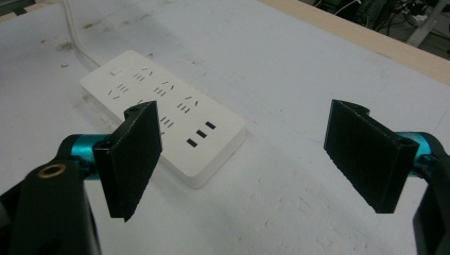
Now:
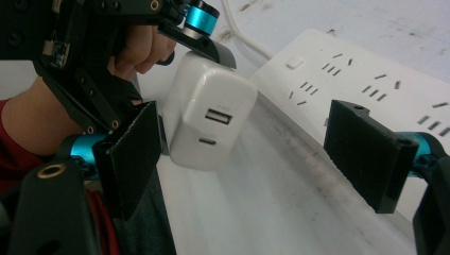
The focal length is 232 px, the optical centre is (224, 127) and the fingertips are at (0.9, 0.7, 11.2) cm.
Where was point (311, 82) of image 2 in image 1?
[124, 84]
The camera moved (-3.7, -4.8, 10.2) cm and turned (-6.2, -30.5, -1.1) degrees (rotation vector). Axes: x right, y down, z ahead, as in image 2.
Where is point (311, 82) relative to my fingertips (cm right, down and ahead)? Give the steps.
Match in image 1: (124, 84)
Lens distortion: small
Without the rotation = (124, 84) rotated by (6.2, 30.5, 1.1) degrees = (254, 60)
Disparity in x = 254 - 311 = -57 px
Pixels from centre = 254 - 224 = 30 px
Depth = (focal length × move right - pixels from centre × move ahead) / disparity = (232 × (-3.7) - 30 × 10.2) / (-57) = (-858.4 - 306) / (-57) = -1164.4 / (-57) = 20.4 cm
Right of the camera = (x - centre x) × depth / focal length = (311 - 224) × 20.4 / 232 = 7.6 cm
Down from the camera = (y - centre y) × depth / focal length = (82 - 127) × 20.4 / 232 = -4.0 cm
From the fingertips = (right, down, depth) - fingertips = (7.6, -4.0, 20.4) - (0.9, 0.7, 11.2) = (6.7, -4.7, 9.2) cm
Is that point where the fingertips would close? no
